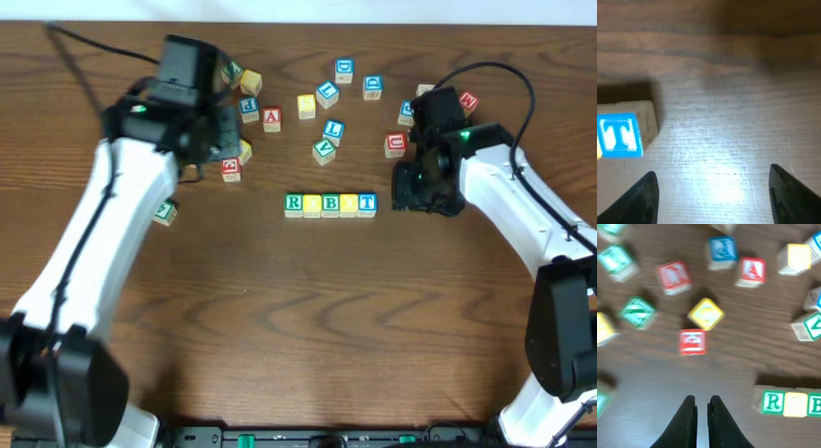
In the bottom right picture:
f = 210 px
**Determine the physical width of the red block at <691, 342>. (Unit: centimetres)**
3.2 centimetres

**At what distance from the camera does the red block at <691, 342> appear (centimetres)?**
24.5 centimetres

